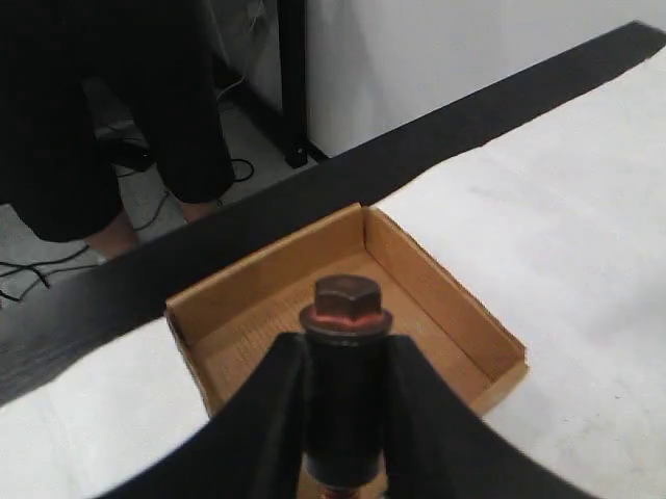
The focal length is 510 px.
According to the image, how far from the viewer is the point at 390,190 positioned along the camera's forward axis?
1.476 ft

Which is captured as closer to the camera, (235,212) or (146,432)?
(146,432)

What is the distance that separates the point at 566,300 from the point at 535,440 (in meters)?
0.11

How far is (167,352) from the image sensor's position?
0.34m

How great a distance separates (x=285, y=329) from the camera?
1.151ft

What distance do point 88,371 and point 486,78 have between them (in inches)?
30.84

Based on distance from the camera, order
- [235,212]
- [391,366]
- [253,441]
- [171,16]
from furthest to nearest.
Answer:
[171,16] → [235,212] → [391,366] → [253,441]

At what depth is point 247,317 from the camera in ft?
1.17

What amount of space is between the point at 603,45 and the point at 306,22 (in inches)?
31.82

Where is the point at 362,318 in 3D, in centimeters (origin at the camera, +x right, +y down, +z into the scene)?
(0.6, 1.9, 10.7)

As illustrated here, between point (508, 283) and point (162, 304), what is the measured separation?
0.25 meters

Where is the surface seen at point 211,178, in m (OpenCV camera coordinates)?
(-0.222, -0.089, 0.933)

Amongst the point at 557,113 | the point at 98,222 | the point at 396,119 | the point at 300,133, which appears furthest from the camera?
the point at 300,133

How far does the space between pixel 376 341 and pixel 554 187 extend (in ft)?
1.30

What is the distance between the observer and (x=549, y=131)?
1.662 ft

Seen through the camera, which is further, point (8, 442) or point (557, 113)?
point (557, 113)

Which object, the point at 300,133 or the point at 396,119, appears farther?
the point at 300,133

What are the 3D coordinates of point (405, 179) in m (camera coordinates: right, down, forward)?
(0.064, -0.043, 0.460)

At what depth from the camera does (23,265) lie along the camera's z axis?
1.32 meters

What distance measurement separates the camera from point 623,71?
58.8cm

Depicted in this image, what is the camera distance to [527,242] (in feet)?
1.33

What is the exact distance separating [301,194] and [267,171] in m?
1.17

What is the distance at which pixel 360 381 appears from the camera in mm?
105
